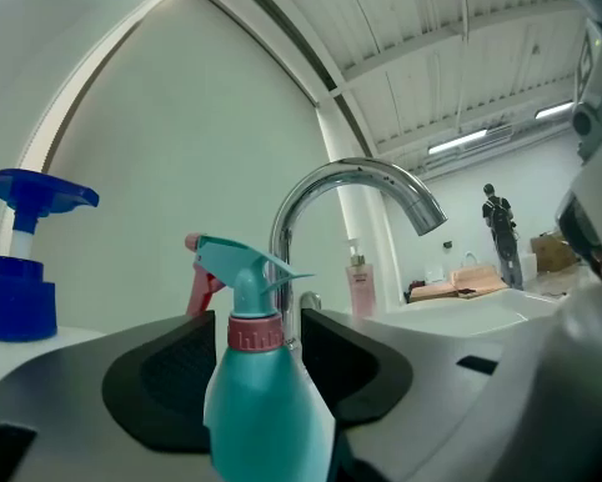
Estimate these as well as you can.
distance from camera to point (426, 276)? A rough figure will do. ~3.8 m.
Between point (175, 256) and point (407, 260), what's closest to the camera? Point (175, 256).
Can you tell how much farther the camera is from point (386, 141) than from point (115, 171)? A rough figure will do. ~2.9 m.
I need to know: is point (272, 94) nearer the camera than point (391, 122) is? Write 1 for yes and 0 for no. 1
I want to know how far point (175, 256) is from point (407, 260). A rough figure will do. ~4.6 m.
